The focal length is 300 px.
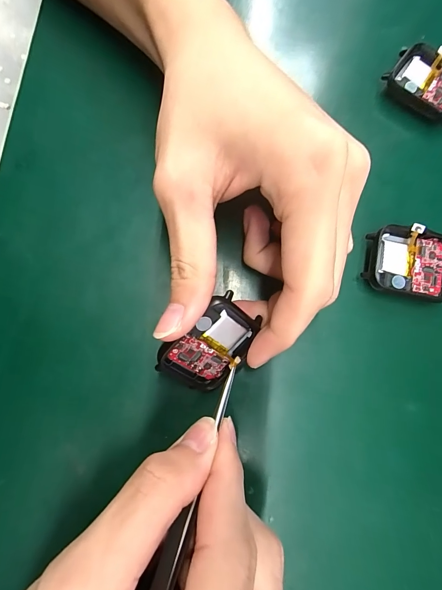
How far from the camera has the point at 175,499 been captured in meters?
0.10

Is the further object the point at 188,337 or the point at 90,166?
the point at 90,166

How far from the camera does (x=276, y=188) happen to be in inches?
4.20

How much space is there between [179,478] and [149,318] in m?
0.08

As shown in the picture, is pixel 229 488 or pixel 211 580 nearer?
pixel 211 580

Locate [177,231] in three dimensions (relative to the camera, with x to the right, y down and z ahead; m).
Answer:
(-0.018, -0.026, 0.125)

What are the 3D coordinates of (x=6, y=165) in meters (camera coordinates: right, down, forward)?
(-0.120, -0.072, 0.174)

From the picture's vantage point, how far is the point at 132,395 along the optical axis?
152mm

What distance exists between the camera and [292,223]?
0.11 meters

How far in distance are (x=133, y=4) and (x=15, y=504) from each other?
0.793ft

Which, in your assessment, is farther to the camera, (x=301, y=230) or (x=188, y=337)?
(x=188, y=337)

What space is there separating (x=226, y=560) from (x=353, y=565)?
0.10 metres

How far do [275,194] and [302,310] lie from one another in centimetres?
4.4

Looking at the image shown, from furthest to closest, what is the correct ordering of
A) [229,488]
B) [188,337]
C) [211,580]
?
[188,337]
[229,488]
[211,580]

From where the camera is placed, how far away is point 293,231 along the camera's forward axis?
0.11m

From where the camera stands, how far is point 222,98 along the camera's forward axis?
0.12 m

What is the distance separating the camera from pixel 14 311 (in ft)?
0.53

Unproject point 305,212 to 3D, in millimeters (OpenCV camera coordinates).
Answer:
(29, -28, 105)

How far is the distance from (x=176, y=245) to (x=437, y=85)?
19.0 centimetres

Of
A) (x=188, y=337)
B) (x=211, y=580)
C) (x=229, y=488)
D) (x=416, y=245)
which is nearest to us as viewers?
(x=211, y=580)

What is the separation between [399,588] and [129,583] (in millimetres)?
130

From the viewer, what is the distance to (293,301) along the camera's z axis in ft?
0.39

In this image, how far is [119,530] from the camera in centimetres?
9.5
